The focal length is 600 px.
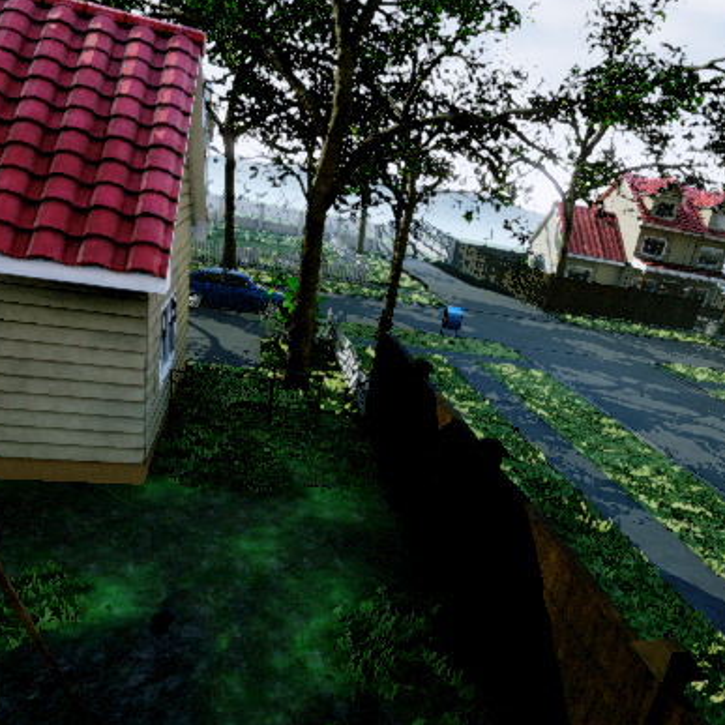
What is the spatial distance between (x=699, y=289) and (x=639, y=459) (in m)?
37.2

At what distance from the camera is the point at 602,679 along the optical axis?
3.81m

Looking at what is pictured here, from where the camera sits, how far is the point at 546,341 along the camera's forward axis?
27.6 meters

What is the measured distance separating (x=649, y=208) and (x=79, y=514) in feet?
145

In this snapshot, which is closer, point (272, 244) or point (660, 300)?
point (660, 300)

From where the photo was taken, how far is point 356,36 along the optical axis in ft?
42.6

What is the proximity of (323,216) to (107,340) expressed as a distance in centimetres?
613

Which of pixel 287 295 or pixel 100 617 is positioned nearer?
pixel 100 617

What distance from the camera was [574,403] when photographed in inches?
715

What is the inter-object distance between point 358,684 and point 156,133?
7856 millimetres

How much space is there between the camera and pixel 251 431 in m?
11.9

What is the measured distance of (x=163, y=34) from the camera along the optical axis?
10464 mm

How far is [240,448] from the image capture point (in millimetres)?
11139

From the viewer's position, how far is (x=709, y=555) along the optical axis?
383 inches

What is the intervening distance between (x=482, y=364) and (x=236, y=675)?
54.7ft

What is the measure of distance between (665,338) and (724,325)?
895 cm

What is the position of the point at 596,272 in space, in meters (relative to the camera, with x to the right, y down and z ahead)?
(17.59, -6.59, 44.12)

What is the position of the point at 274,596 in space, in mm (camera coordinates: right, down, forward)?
(-1035, 2821, 7054)

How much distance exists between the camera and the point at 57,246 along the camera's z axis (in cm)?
800

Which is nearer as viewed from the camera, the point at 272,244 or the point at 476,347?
the point at 476,347

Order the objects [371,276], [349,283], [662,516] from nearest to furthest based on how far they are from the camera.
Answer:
1. [662,516]
2. [349,283]
3. [371,276]

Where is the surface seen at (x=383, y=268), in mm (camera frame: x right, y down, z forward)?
(1721, -6654, 45018)

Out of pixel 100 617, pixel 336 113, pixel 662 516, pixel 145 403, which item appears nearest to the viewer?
pixel 100 617
